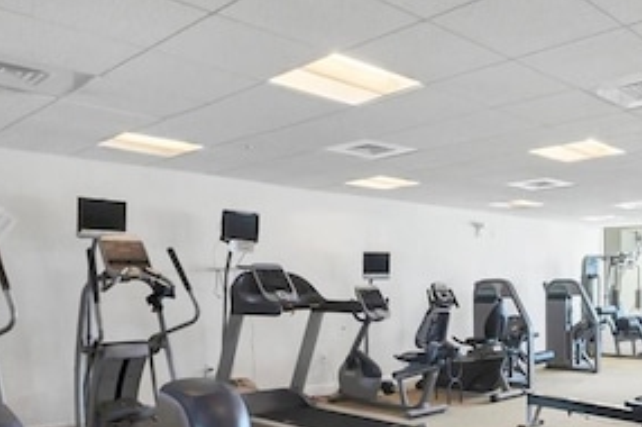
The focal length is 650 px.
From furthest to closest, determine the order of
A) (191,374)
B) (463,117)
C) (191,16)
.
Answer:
(191,374), (463,117), (191,16)

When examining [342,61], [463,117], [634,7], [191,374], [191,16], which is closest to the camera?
[634,7]

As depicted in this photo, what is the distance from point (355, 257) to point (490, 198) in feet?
6.49

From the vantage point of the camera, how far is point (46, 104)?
4798 mm

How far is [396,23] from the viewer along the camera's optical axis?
314 cm

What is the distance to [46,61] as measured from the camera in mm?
3975

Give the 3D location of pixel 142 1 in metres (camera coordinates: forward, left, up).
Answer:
(3.11, 0.69, 0.86)

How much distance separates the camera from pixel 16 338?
19.8ft

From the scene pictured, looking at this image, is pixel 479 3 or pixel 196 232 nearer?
pixel 479 3

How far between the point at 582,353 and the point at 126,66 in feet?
26.0

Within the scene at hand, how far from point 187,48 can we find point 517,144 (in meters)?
2.90

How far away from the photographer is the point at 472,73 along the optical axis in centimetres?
373

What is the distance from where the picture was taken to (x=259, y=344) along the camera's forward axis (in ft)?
23.8

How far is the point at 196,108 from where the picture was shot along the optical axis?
4.75 m

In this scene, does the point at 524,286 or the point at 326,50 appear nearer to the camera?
the point at 326,50

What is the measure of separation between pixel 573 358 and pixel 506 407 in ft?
10.9

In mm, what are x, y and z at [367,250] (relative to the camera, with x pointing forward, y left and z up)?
(8466, -633, -490)

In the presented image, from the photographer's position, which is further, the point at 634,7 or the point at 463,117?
the point at 463,117

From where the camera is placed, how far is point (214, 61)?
381 centimetres

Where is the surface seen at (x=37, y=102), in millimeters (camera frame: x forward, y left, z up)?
(4754, 1699, 654)

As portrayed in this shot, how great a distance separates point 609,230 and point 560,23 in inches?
413

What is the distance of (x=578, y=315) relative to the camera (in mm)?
10353

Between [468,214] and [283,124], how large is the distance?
535 cm
